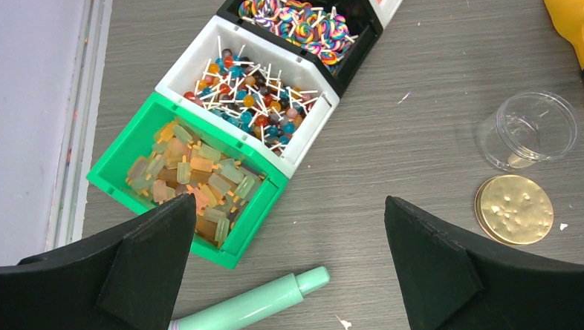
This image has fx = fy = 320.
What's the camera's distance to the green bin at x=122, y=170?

36.9 centimeters.

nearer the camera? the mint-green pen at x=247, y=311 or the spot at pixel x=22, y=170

The mint-green pen at x=247, y=311.

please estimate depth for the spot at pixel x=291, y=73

38.8 centimeters.

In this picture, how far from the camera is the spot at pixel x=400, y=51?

45.0 centimeters.

